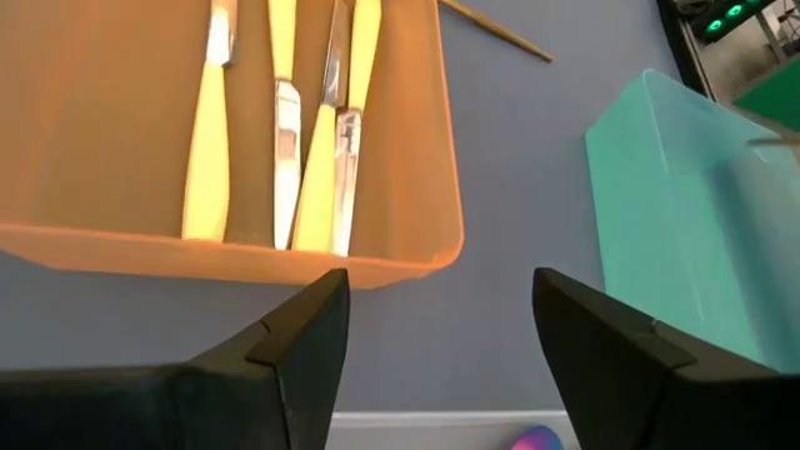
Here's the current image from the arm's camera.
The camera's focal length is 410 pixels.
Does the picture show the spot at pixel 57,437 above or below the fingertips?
The spot at pixel 57,437 appears below the fingertips in the picture.
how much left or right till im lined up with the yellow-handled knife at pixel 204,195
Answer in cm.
Around 10.5 cm to the left.
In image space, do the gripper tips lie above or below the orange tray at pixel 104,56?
In the frame, the gripper tips are below the orange tray at pixel 104,56.
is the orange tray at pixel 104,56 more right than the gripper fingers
no
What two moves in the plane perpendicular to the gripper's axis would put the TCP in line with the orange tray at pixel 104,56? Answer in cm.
The gripper should go 16.8 cm to the left and 6.5 cm up.
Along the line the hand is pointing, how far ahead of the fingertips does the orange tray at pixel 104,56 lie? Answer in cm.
13.5 cm forward.
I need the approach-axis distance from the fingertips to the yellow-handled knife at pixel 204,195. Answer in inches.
Around 3.6 in to go.
